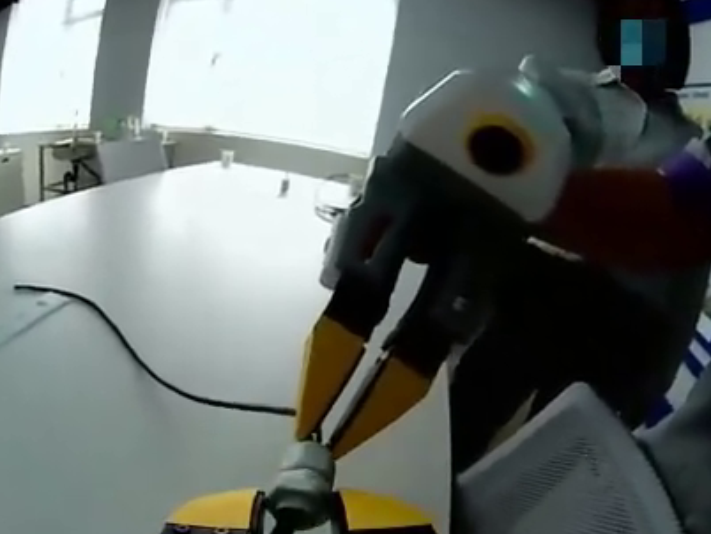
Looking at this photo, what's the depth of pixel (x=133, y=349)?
~0.396 m.

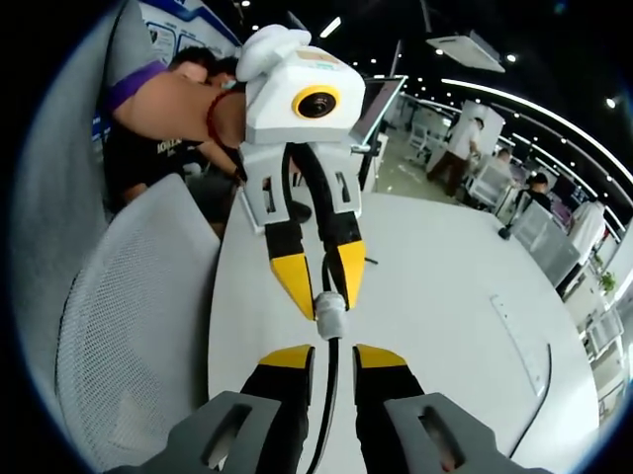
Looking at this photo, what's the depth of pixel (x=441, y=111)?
~3.881 m.

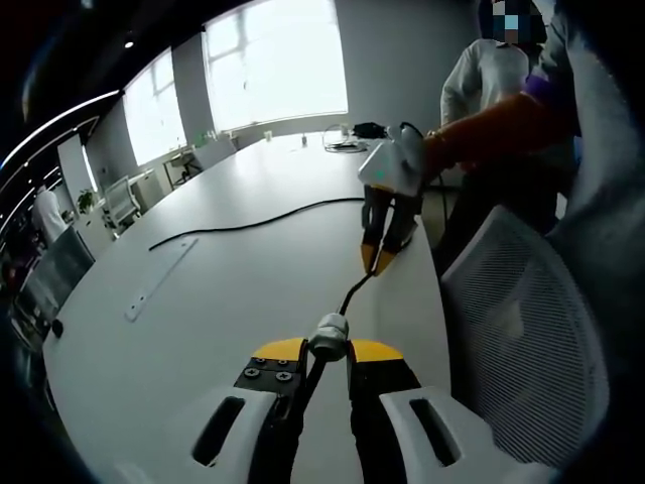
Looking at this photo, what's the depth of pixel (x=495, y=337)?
~0.178 m.

